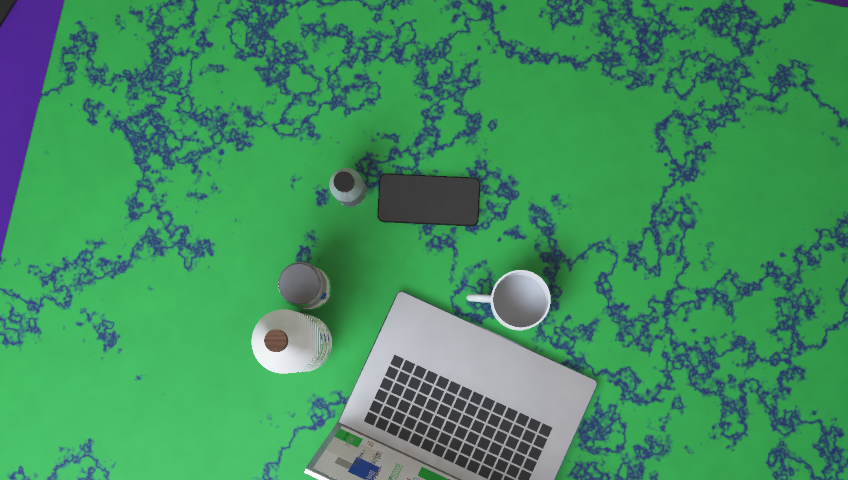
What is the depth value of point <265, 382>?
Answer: Approx. 2.20 m.
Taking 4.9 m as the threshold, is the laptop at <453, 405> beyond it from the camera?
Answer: No.
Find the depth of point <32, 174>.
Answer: Approx. 2.24 m.
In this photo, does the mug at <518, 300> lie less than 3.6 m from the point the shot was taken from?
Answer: Yes.
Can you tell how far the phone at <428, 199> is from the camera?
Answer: Approx. 2.20 m.
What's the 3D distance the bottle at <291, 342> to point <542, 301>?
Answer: Approx. 0.45 m.
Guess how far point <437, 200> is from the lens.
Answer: Approx. 2.20 m.
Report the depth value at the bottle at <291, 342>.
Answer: Approx. 1.92 m.
